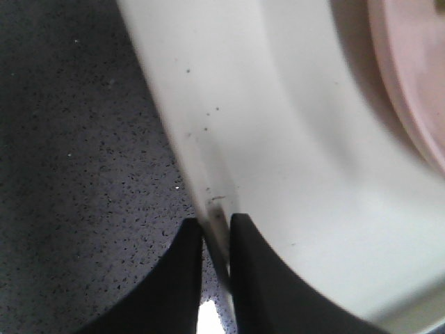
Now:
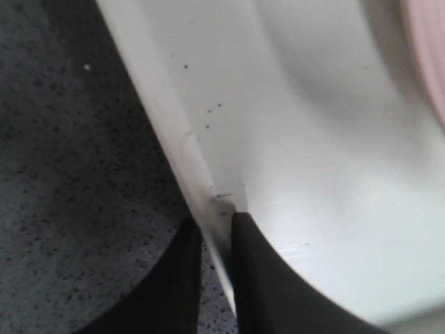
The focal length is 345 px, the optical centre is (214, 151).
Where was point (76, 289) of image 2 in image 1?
[58, 286]
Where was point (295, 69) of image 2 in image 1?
[174, 148]
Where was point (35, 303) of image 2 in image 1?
[32, 299]
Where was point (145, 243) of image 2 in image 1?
[101, 251]
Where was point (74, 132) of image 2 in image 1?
[61, 189]
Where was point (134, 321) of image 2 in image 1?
on the gripper
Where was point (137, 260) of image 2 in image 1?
[96, 263]
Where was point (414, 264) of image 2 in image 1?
hidden
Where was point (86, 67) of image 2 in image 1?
[69, 155]
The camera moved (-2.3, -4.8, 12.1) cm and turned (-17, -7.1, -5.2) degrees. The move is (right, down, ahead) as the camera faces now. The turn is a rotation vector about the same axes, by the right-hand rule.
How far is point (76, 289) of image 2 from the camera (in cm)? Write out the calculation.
In image 1: (58, 286)
Lens distortion: small
Corrected for the turn = (58, 286) rotated by (17, 7.1, 5.2) degrees = (109, 163)
Shift in y = 163 - 289 = -126 px
Pixels from centre = 163 - 151 = 12 px
Depth = (focal length × move down - pixels from centre × move ahead) / shift = (345 × (-4.8) - 12 × 12.1) / (-126) = (-1656 - 145.2) / (-126) = -1801.2 / (-126) = 14.3 cm
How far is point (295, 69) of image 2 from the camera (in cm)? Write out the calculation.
In image 1: (174, 148)
Lens distortion: small
Corrected for the turn = (174, 148) rotated by (17, 7.1, 5.2) degrees = (222, 41)
Shift in x = 222 - 295 = -73 px
Pixels from centre = 222 - 214 = 8 px
Depth = (focal length × move right - pixels from centre × move ahead) / shift = (345 × (-2.3) - 8 × 12.1) / (-73) = (-793.5 - 96.8) / (-73) = -890.3 / (-73) = 12.2 cm
